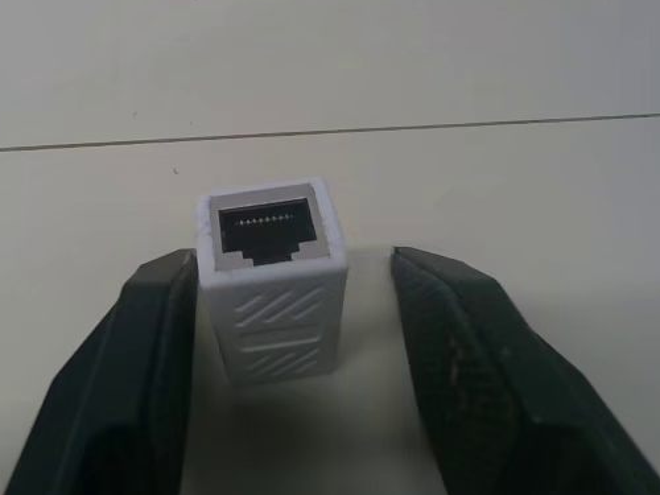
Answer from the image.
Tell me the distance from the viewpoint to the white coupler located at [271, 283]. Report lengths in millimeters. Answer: About 77mm
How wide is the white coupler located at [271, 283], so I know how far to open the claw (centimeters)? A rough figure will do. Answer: About 2cm
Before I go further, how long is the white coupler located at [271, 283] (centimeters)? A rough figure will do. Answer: About 3cm
